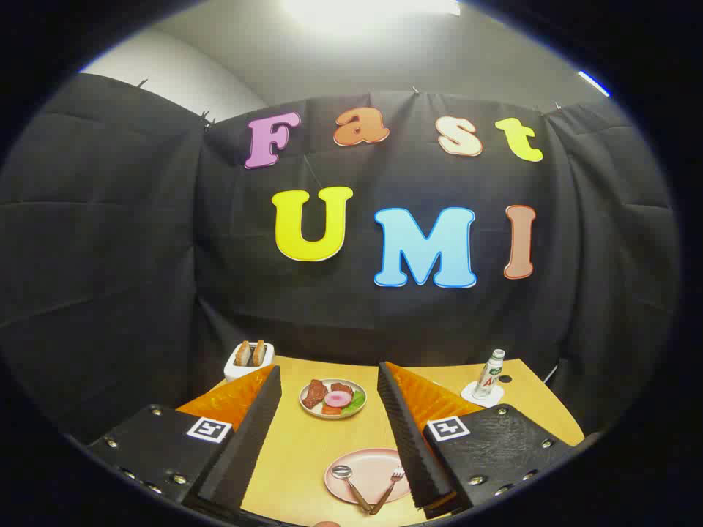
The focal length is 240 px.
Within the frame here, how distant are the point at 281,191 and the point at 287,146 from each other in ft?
0.75

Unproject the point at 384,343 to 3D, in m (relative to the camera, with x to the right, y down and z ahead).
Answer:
(0.126, 0.334, 0.812)

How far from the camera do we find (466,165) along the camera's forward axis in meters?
0.74

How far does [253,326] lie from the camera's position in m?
0.86

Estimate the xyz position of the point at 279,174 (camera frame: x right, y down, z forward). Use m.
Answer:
(-0.273, -0.398, 0.825)

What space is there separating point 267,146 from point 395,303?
2.877 feet

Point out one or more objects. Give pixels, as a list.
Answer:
- plate (364, 462)

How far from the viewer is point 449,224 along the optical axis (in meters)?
0.76

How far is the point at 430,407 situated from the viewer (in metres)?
0.09

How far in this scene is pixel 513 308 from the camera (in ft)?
2.47

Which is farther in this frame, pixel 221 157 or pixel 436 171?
pixel 221 157

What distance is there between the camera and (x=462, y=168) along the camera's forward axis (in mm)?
743

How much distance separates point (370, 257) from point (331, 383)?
0.50m

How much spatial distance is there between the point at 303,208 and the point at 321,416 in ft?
2.55

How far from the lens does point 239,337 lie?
87.5 centimetres

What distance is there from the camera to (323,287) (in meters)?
0.82

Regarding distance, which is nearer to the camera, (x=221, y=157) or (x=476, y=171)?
(x=476, y=171)
